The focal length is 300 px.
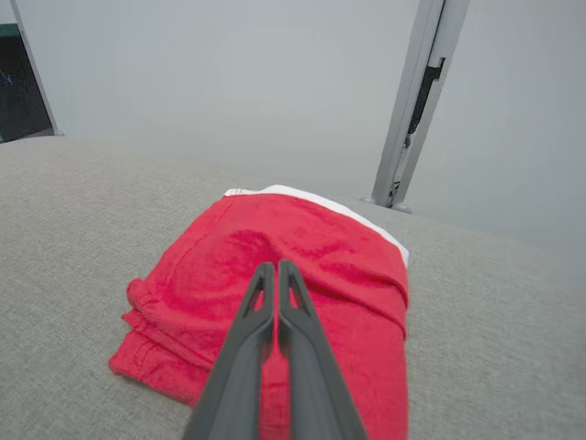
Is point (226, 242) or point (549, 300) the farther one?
point (549, 300)

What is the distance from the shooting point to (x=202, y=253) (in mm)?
185

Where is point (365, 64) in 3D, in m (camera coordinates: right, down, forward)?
(0.131, -0.281, 0.576)

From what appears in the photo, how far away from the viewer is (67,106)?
88.1cm

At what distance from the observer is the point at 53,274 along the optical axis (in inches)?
8.84

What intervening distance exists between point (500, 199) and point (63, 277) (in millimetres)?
671

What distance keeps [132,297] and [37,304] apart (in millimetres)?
98

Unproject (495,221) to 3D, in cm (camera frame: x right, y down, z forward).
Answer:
(38.5, 0.4, 59.4)

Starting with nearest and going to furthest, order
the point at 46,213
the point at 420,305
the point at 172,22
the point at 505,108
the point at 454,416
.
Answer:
the point at 454,416
the point at 420,305
the point at 46,213
the point at 505,108
the point at 172,22

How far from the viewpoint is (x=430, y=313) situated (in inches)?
8.60

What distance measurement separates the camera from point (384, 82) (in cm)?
57.7

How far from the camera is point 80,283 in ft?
0.72

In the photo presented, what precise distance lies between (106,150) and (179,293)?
1.194 ft

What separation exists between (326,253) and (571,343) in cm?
17.5

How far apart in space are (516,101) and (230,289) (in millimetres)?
578

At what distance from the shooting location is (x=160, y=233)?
27.2 cm

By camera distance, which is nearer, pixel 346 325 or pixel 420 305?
pixel 346 325

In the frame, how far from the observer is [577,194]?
1.733ft

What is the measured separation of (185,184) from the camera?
0.36 metres

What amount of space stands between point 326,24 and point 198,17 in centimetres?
27.9

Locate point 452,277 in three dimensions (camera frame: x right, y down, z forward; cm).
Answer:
(13.6, 4.9, 26.2)

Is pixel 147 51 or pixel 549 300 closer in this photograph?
pixel 549 300

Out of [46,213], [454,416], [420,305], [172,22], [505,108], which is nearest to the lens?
[454,416]
